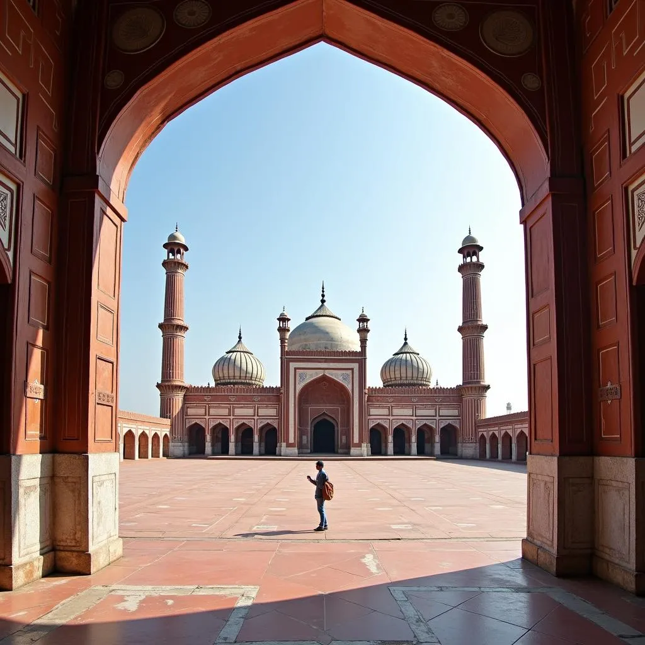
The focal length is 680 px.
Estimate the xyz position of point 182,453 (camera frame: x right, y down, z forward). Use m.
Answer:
(-6.55, 6.16, 32.06)

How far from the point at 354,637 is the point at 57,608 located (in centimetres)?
191

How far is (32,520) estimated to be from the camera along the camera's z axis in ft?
16.3

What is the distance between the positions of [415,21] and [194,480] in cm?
1194

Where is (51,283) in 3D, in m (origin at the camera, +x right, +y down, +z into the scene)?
(-2.16, -0.31, 5.46)

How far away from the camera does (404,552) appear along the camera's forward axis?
19.9 ft

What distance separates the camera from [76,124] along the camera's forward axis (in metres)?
5.81

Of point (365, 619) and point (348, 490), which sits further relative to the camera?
point (348, 490)

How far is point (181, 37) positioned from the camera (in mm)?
6004

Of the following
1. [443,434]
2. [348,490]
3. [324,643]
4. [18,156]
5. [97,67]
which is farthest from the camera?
[443,434]

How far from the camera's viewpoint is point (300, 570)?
5.31 m

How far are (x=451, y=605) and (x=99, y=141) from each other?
14.9 ft

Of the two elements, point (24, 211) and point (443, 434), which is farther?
point (443, 434)

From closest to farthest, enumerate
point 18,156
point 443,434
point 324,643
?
point 324,643, point 18,156, point 443,434

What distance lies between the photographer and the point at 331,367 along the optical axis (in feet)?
108

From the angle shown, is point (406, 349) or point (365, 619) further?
point (406, 349)

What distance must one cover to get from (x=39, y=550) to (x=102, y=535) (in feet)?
1.78

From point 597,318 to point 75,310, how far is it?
4.16 m

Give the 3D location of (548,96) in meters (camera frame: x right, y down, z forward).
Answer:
(1.94, -1.95, 5.88)

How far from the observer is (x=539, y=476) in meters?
5.70

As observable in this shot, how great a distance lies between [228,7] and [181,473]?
14242 millimetres

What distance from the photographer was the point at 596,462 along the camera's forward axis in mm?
5270

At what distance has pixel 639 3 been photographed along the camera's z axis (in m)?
4.79
